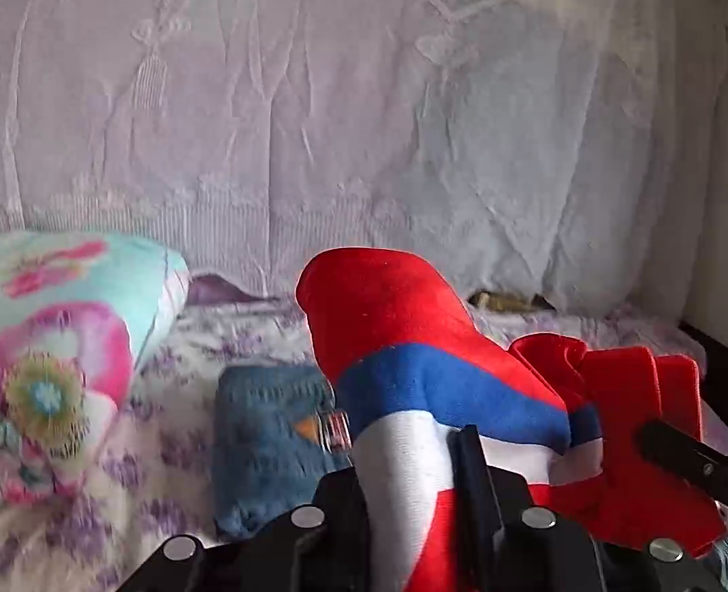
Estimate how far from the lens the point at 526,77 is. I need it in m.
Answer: Around 0.593 metres.
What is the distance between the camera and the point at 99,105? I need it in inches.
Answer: Around 20.3 inches.
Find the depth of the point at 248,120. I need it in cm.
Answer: Around 58.5 centimetres.
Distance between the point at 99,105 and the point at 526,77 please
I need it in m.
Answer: Around 0.689 metres.
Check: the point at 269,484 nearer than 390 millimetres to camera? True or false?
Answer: True.
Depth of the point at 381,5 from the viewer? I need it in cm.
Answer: Around 55.2 centimetres.
